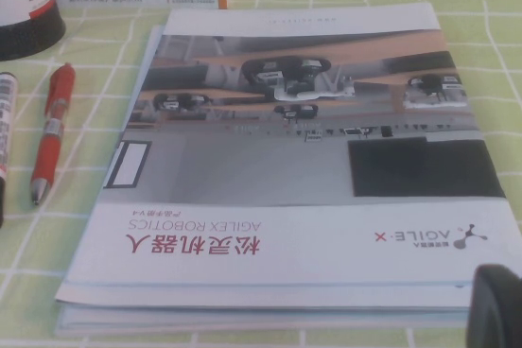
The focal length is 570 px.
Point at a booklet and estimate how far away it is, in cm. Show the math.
Position in the image: (303, 151)
Endpoints: (107, 172), (492, 162)
Span in the image = sqrt((492 - 107)^2 + (172 - 162)^2) = 385 px
True span ≈ 21.2 cm
Depth = focal length * true span / span in the image = 570 * 21.2 / 385 = 31.4 cm
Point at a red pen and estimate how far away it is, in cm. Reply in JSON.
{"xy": [52, 127], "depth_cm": 35.2}
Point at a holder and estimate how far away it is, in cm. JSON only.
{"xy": [28, 23], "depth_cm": 42.5}
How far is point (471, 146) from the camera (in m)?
0.33
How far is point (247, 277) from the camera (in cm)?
26.4
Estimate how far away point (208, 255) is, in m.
0.27
